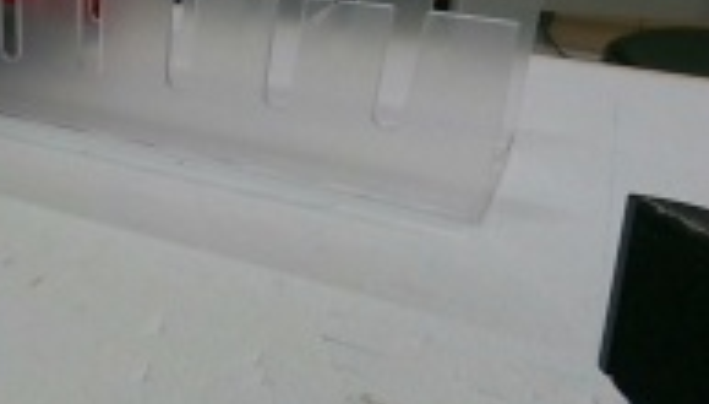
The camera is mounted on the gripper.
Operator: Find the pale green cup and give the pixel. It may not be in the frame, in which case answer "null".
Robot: null
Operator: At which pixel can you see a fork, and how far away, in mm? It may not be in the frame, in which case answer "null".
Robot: null
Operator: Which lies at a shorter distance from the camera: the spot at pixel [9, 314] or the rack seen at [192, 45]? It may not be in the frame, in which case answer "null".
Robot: Going with the spot at pixel [9, 314].
